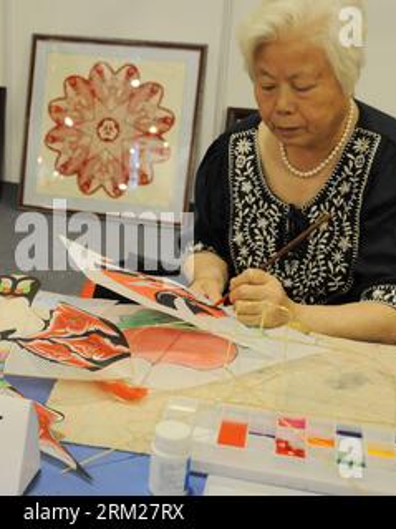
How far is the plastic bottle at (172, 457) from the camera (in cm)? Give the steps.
Endpoints: (172, 420), (167, 495)
True size ≈ 8.2 cm
Apparent size = √((172 - 167)² + (495 - 420)²) = 75 px
Focal length ≈ 790 px
Distance = focal length × true size / apparent size = 790 × 8.2 / 75 = 86.4 cm
